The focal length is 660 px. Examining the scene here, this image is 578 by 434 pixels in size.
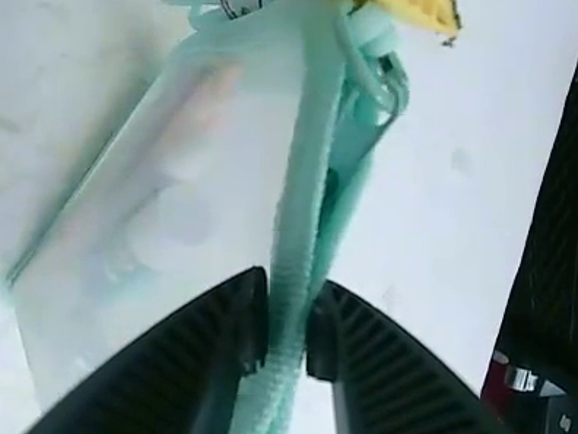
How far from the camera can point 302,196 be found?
0.127 m

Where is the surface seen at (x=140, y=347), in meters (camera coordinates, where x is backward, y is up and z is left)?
(-0.106, -0.021, 0.023)

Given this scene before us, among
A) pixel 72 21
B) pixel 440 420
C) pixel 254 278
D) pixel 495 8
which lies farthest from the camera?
pixel 495 8

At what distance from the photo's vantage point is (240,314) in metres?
0.115

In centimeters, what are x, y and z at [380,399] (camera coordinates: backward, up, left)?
(-9.7, -2.6, -1.3)

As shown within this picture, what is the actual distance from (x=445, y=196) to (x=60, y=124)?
0.237 m

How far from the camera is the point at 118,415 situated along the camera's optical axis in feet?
0.300

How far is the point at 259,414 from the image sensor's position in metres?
0.128

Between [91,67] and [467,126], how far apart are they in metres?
0.229

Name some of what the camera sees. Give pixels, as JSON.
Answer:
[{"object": "teal pouch", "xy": [191, 171]}]

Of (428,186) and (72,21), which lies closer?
(72,21)

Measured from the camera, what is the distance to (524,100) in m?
0.416

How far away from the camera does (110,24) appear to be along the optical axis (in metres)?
0.265

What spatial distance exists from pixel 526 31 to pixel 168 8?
0.230m

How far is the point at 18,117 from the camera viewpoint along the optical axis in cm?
26.1

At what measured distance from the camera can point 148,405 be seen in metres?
0.094

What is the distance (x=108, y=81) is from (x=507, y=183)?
0.912 feet

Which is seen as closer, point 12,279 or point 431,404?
point 431,404
